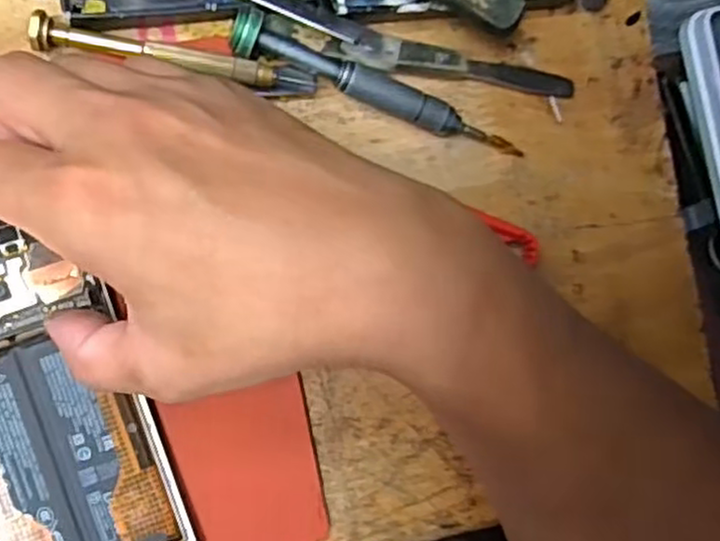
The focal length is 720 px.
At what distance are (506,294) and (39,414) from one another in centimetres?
16.7

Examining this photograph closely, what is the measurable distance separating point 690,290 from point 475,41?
14.0 cm

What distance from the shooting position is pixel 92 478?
249 mm

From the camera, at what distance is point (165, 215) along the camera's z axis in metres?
0.18

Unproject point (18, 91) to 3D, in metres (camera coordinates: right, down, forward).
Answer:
(-0.102, -0.053, 0.205)

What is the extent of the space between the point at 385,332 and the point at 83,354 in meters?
0.10

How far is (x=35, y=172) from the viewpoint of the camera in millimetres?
188

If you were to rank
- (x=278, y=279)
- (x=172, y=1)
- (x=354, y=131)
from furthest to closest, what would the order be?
(x=354, y=131), (x=172, y=1), (x=278, y=279)

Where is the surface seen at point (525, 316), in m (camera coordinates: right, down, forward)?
(0.046, 0.014, 0.213)

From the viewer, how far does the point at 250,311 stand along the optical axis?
0.19m

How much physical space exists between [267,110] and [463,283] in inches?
3.13

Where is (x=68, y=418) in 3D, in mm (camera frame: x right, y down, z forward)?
(-107, 54, 249)

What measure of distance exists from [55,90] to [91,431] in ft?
0.40

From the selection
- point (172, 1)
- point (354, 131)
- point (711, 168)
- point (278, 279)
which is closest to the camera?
point (278, 279)

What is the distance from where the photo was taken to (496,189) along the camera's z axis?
1.030 feet

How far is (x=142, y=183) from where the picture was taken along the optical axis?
0.18m

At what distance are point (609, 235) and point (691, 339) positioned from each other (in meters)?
0.06

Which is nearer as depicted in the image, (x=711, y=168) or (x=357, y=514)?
(x=357, y=514)

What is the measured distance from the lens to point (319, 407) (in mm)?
288

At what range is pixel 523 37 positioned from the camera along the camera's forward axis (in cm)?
32.0

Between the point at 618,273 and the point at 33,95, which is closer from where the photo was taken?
the point at 33,95

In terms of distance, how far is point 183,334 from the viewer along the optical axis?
0.646 feet
